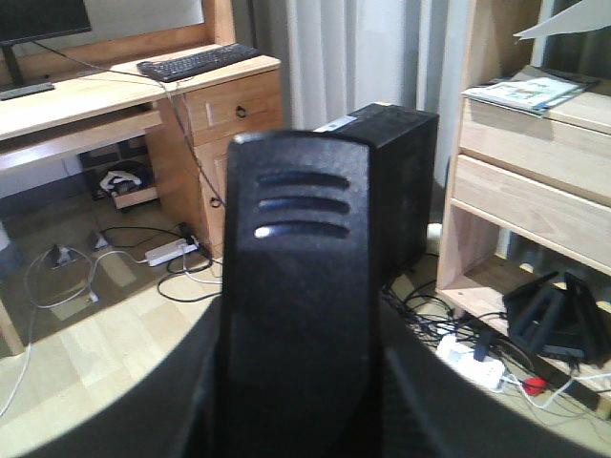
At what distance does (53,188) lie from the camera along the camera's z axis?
7.245ft

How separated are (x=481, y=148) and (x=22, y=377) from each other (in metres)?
1.452

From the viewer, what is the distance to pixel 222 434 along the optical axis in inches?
3.52

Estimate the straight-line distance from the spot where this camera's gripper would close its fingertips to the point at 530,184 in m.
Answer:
1.156

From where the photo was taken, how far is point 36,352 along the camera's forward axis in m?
1.481

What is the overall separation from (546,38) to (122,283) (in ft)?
5.233

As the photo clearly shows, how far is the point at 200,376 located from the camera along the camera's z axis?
0.266 feet

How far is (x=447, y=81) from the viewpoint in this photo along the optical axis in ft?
5.334

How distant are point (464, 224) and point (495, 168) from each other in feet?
0.944

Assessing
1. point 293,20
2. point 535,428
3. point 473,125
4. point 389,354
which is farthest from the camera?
point 293,20

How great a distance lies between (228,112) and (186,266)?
0.633 metres

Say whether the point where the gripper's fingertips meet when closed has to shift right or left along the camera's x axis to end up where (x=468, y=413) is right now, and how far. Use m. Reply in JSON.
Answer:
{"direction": "right", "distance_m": 0.024}

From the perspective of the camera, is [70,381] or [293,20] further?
[293,20]

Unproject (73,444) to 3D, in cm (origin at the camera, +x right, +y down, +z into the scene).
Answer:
(-3.4, 3.6, 7.2)

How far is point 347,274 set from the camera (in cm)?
9.7

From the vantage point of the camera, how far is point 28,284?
1822 millimetres

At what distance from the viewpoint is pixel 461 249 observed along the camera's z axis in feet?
4.864

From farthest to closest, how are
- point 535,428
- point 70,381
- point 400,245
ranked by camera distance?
point 400,245 > point 70,381 > point 535,428

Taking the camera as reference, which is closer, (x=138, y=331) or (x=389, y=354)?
(x=389, y=354)

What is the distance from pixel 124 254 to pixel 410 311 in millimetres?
1173

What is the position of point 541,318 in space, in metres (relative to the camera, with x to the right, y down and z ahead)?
(0.623, 0.278, 1.203)

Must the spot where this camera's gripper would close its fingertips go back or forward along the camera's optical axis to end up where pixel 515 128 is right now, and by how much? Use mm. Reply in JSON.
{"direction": "forward", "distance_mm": 984}

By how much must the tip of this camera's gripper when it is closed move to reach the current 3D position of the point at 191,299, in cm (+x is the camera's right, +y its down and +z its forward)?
(-37.3, 29.5, 156.6)

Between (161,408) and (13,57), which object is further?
(13,57)

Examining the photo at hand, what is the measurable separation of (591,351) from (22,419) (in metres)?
1.474

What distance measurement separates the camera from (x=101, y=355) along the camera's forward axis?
146.2 centimetres

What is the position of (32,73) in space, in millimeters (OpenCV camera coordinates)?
(-847, -435, 1527)
